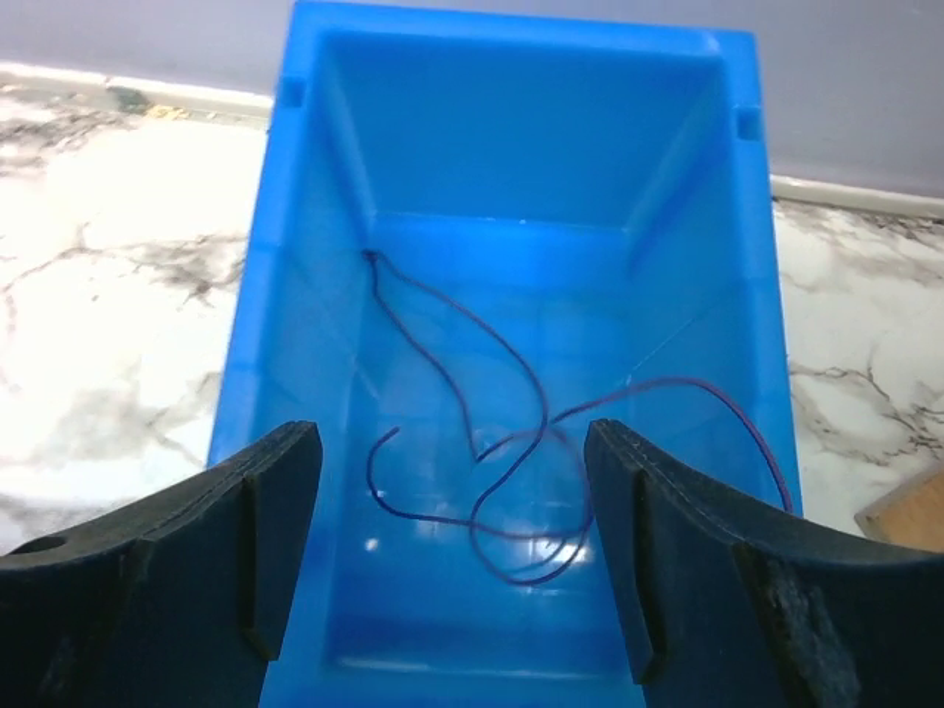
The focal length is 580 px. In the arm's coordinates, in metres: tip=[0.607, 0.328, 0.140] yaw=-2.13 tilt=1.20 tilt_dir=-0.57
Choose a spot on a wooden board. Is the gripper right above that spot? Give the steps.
Wooden board: pixel (906, 516)
Spot straight below the gripper: (457, 483)
Gap right in the picture ≈ 0.193 m
Gap up in the picture ≈ -0.017 m
Picture right, in the arm's axes = (cos(yaw), sin(yaw)) = (cos(-2.13), sin(-2.13)) = (-0.531, -0.848)
Picture up, in the arm's axes = (-sin(yaw), cos(yaw)) = (0.848, -0.531)
Move = gap right * picture right + gap up * picture up = 0.193 * (-0.531, -0.848) + (-0.017) * (0.848, -0.531) = (-0.117, -0.155) m
New position = tip + move = (0.607, 0.328) + (-0.117, -0.155) = (0.490, 0.173) m
Length of the move = sqrt((-0.117)^2 + (-0.155)^2) = 0.194 m
Lined up (within 0.02 m)? 0.194 >= 0.02, so no
